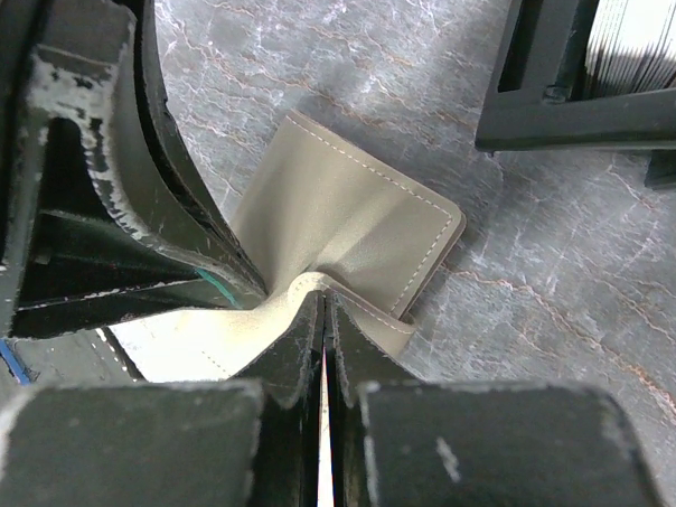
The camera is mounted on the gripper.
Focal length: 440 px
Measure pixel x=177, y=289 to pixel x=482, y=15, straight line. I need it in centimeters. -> approx 14 centimetres
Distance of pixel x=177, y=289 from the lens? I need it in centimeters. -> Around 14 centimetres.
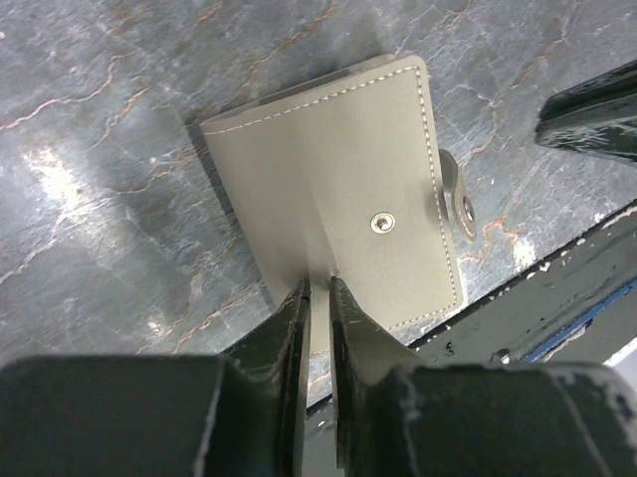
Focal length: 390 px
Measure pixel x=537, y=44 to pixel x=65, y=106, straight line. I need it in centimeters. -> approx 20 centimetres
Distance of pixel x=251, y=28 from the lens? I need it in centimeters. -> Around 13 centimetres.
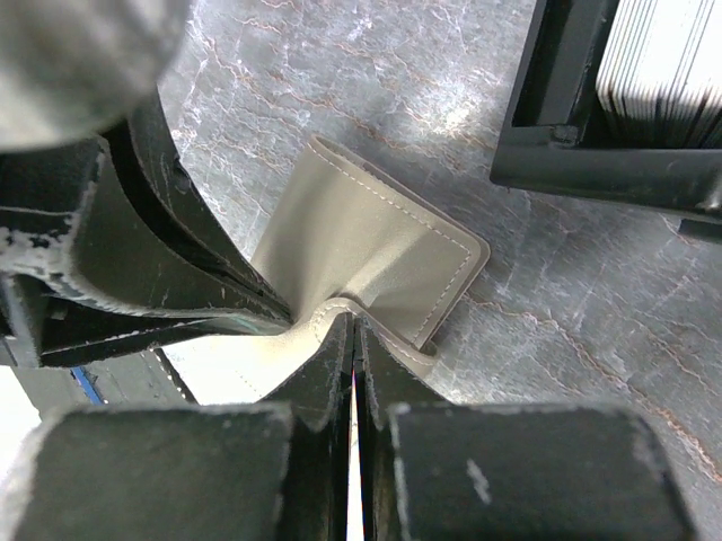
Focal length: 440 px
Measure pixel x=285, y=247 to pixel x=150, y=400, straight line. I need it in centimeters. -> approx 13 centimetres
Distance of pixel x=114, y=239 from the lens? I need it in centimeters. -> Around 8 centimetres.
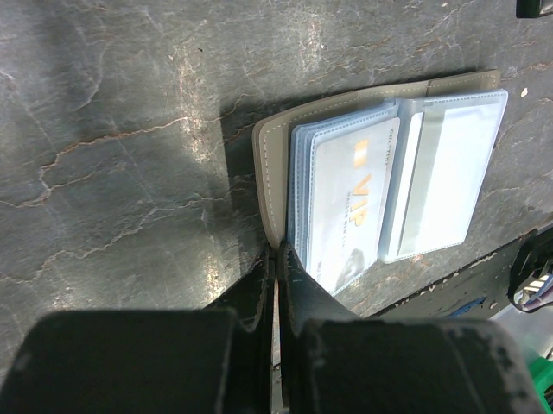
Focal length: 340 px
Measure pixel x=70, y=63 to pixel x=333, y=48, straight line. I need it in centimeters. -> approx 9 centimetres
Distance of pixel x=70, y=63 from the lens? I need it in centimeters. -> Around 9 centimetres.
